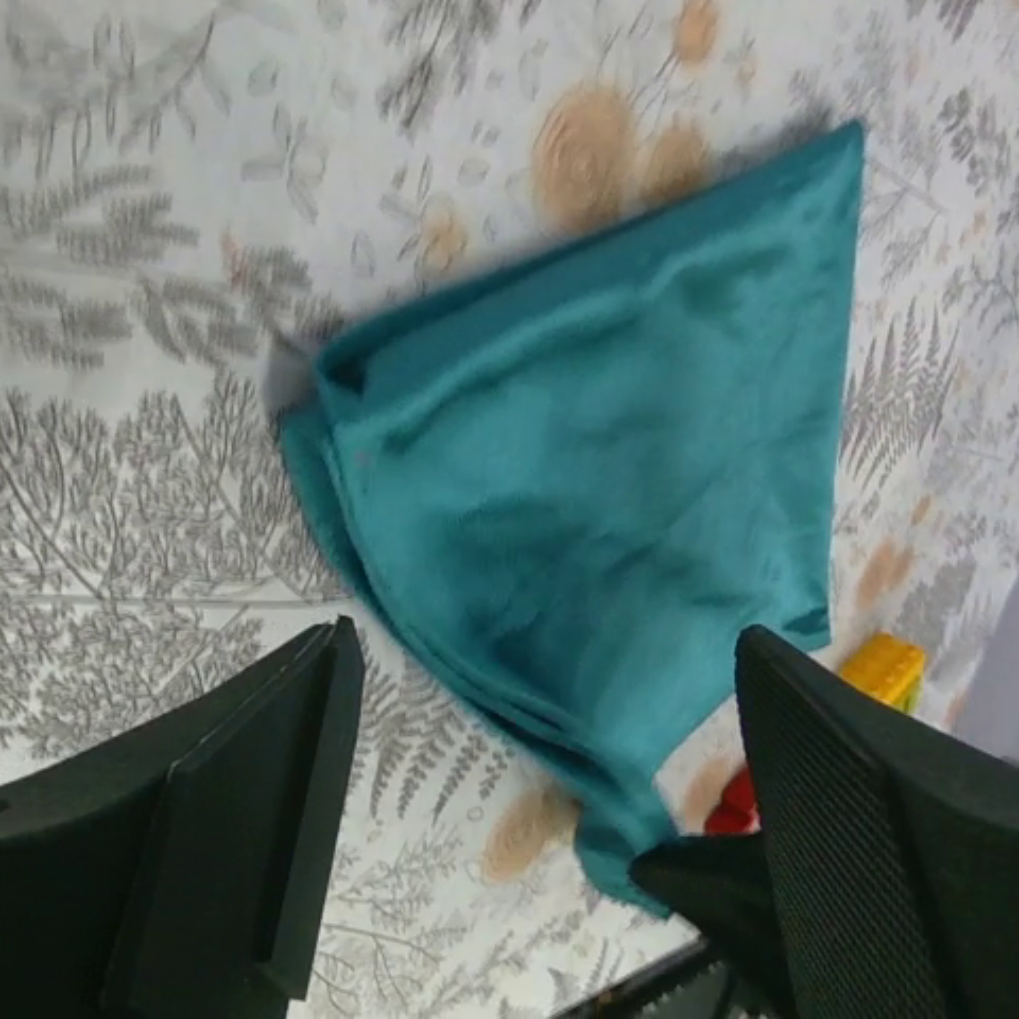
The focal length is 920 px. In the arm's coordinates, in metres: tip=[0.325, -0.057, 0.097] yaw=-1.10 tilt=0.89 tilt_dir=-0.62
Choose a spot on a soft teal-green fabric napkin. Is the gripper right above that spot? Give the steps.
Soft teal-green fabric napkin: pixel (559, 446)
Spot straight below the gripper: (248, 470)
Error right in the picture ~ 0.093 m
Error up in the picture ~ -0.023 m (measured parallel to the ground, though from here the point appears above the landing spot)
Picture right, in the arm's axes = (cos(yaw), sin(yaw)) = (cos(-1.10), sin(-1.10)) = (0.454, -0.891)
Picture up, in the arm's axes = (-sin(yaw), cos(yaw)) = (0.891, 0.454)
Move = error right * picture right + error up * picture up = 0.093 * (0.454, -0.891) + (-0.023) * (0.891, 0.454) = (0.022, -0.093) m
New position = tip + move = (0.325, -0.057) + (0.022, -0.093) = (0.347, -0.150) m
Length of the move = sqrt(0.022**2 + (-0.093)**2) = 0.096 m
Lined up (within 0.02 m)? 0.096 >= 0.02, so no
